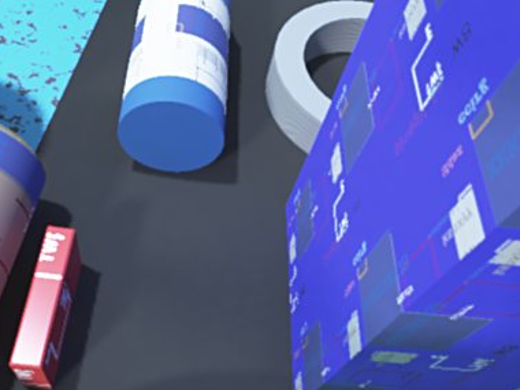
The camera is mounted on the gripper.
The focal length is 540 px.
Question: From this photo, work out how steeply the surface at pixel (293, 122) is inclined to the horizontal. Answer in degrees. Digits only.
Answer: 90

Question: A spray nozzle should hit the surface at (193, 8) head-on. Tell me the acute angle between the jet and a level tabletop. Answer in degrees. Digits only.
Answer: 79

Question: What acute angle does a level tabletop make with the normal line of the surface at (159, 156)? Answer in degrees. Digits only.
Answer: 0

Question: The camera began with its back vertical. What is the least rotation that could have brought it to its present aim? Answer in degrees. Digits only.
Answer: 54

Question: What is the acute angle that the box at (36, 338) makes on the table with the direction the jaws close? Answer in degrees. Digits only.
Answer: 86

